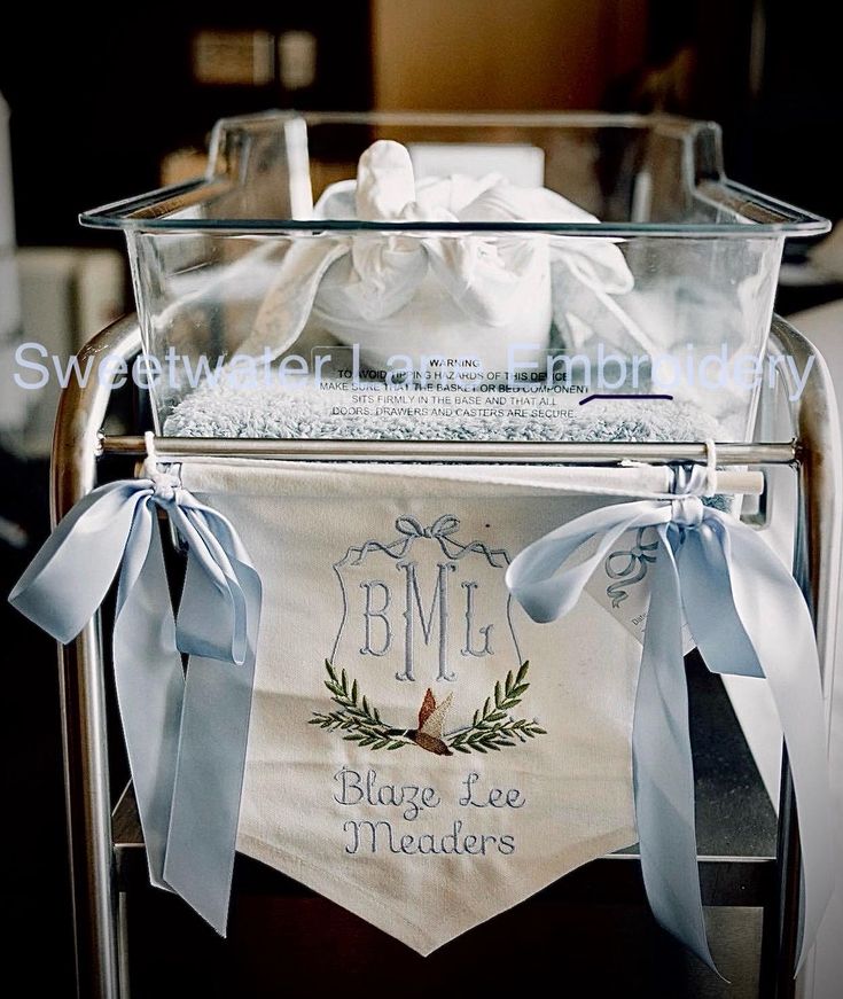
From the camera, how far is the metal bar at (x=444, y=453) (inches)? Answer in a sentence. The range from the camera to the metal bar at (x=444, y=453) is 40.4 in.
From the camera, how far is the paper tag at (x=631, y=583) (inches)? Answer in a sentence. The range from the camera to the paper tag at (x=631, y=583) is 42.2 in.
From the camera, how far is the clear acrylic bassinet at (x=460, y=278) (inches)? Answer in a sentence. The range from the camera to the clear acrylic bassinet at (x=460, y=278) is 41.0 in.
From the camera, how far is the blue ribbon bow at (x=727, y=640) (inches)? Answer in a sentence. The range from the camera to the blue ribbon bow at (x=727, y=640) is 41.4 in.
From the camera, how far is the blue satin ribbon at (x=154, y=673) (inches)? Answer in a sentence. The range from the camera to the blue satin ribbon at (x=154, y=673) is 42.6 in.
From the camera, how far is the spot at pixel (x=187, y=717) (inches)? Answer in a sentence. The range from the camera to the spot at pixel (x=187, y=717) is 42.5 in.
